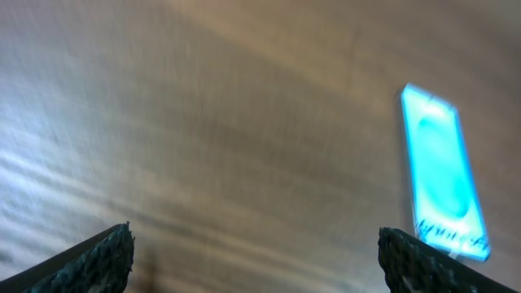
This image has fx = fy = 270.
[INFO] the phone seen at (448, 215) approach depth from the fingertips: 88mm
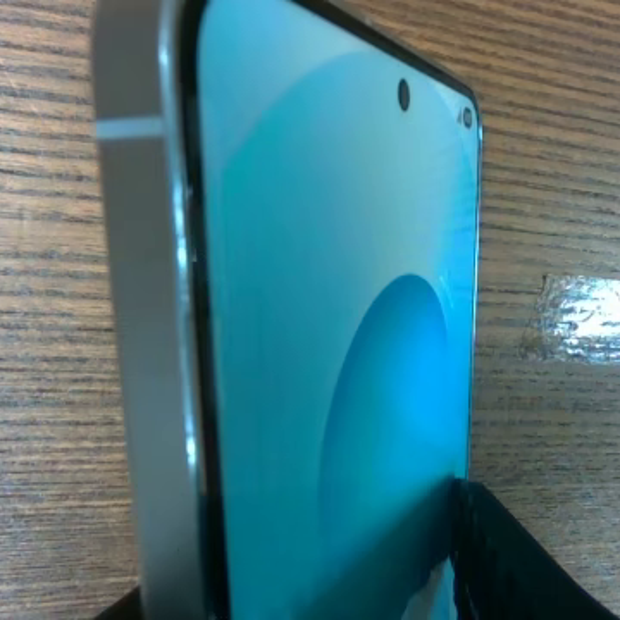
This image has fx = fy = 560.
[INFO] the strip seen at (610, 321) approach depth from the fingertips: 30mm
